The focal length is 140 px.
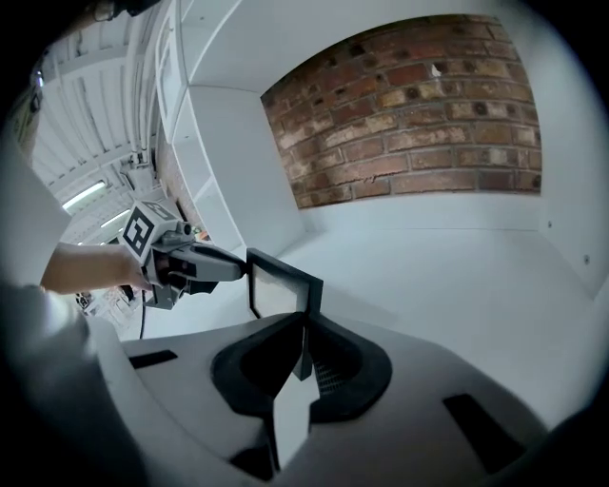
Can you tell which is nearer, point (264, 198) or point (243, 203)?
point (243, 203)

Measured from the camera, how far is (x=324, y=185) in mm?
476

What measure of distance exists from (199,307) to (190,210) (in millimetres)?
1943

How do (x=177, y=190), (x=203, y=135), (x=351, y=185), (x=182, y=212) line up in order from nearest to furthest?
(x=203, y=135)
(x=351, y=185)
(x=177, y=190)
(x=182, y=212)

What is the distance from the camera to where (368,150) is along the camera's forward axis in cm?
34.3

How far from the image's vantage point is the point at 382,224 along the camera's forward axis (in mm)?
344

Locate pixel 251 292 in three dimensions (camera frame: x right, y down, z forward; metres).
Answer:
(-0.075, 0.072, 0.190)

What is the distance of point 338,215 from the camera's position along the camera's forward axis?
1.346ft

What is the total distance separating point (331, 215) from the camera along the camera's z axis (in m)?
0.422

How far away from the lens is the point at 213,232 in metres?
0.506

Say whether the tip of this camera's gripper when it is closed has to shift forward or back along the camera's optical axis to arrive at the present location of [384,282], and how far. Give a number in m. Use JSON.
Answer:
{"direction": "forward", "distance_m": 0.099}

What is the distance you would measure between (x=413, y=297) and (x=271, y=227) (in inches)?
13.80

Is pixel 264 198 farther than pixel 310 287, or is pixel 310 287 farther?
pixel 264 198

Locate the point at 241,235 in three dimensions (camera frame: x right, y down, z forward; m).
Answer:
(-0.150, -0.014, 0.321)

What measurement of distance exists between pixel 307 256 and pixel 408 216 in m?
0.264

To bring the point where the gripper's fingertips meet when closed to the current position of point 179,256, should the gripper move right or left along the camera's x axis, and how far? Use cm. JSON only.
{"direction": "left", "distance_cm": 15.6}

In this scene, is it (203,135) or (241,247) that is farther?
(241,247)

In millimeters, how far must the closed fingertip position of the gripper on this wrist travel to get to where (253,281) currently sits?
95

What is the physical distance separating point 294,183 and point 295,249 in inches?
11.27

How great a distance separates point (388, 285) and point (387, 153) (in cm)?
34.2

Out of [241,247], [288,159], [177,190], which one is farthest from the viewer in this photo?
[177,190]

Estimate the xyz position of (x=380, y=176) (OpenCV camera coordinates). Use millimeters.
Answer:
(214, -185, 361)

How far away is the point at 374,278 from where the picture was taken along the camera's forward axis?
222 mm

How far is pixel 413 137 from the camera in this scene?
26.2 cm

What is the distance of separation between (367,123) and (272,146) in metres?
0.279

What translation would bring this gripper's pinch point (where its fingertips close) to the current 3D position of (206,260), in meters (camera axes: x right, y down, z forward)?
(-0.124, -0.028, 0.061)

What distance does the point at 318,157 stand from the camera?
17.05 inches
